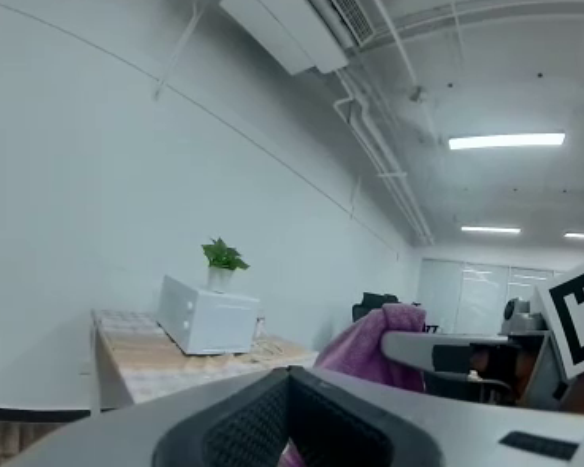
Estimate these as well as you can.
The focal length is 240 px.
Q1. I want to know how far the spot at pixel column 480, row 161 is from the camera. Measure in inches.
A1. Roughly 135.5 in from the viewpoint.

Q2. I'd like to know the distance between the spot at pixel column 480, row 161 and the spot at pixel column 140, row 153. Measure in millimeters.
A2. Around 4688 mm, point to point.

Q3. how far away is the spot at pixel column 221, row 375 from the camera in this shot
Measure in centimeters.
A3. Estimated at 70.0 cm.

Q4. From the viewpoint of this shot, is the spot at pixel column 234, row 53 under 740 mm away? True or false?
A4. False.

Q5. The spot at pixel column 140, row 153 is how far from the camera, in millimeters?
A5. 1237 mm.

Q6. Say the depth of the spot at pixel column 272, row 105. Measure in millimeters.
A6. 2054 mm, roughly.

